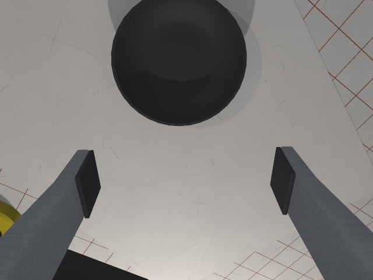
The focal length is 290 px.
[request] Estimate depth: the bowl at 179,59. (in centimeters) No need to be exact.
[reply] The depth is 31 cm.
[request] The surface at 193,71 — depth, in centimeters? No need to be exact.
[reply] Around 31 cm.
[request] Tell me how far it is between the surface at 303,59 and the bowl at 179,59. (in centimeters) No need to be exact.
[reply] That's roughly 14 cm.
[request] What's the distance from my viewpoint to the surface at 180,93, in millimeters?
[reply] About 325 mm.
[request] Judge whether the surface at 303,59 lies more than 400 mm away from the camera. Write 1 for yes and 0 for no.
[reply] 0
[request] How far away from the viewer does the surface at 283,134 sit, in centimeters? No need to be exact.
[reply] Around 36 cm.
